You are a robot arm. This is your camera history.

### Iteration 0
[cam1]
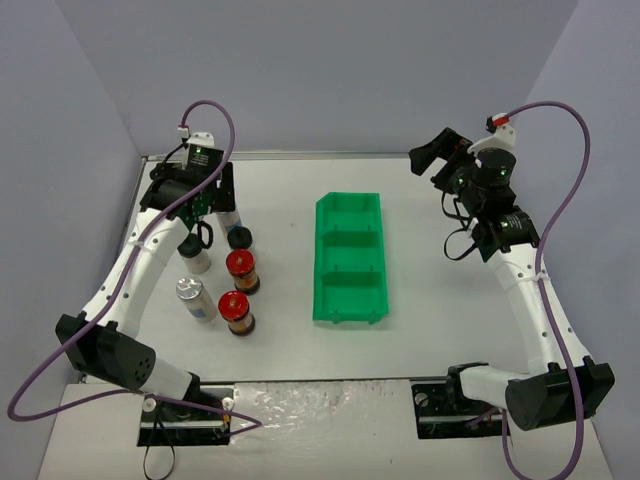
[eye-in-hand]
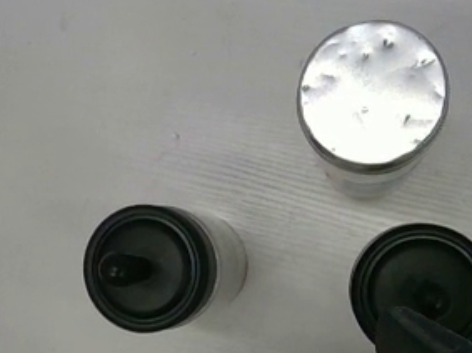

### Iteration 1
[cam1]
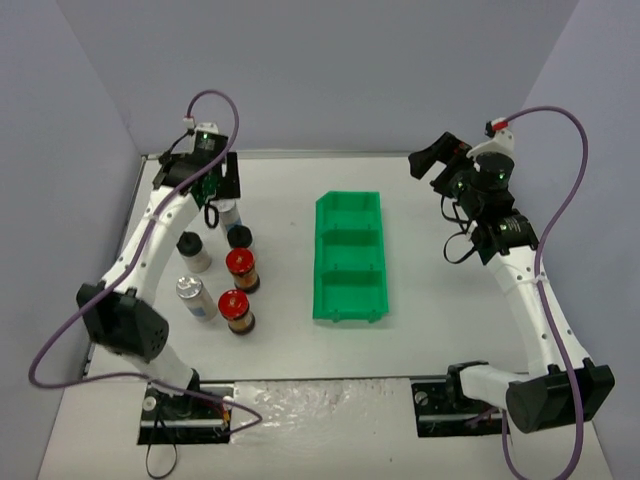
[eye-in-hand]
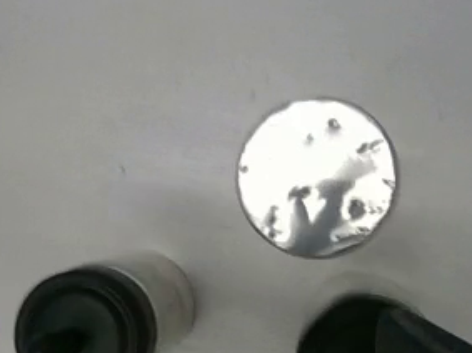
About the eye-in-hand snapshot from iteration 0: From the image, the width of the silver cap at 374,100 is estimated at 6 cm.
